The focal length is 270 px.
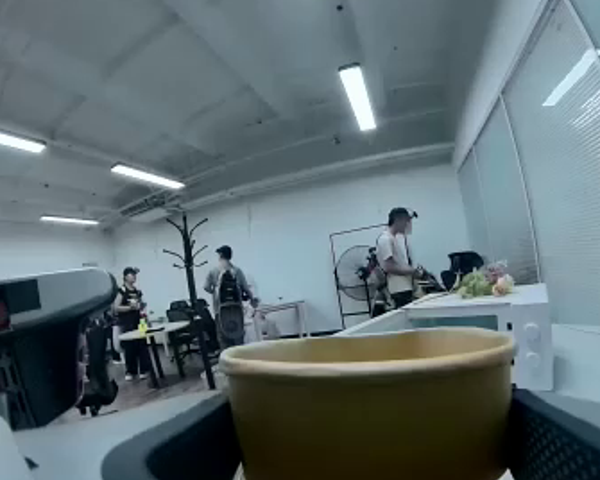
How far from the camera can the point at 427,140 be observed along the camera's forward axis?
15.318 feet

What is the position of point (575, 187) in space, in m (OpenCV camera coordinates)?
(1.665, -0.389, 1.127)

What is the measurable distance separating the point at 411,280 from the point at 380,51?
3211 millimetres

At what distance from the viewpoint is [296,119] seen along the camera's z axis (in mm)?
5237

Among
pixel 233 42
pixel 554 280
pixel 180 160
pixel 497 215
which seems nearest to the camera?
pixel 554 280

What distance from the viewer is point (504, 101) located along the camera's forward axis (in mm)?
1907

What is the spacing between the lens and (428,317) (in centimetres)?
84.3

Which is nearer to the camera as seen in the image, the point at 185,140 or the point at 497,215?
the point at 497,215

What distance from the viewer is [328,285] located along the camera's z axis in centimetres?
533.6

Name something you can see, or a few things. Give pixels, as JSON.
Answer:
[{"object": "container", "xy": [375, 418]}, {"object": "microwave", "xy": [477, 321]}]

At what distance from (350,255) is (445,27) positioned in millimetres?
4014

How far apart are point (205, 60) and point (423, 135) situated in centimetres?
388.5

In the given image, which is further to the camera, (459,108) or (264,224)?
(264,224)

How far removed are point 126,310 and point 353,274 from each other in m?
4.154

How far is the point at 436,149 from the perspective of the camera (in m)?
4.185

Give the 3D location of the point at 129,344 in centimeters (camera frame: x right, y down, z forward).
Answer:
(-306.8, 173.2, 441.7)

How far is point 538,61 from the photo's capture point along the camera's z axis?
1.221 m

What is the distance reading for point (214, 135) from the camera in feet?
18.179
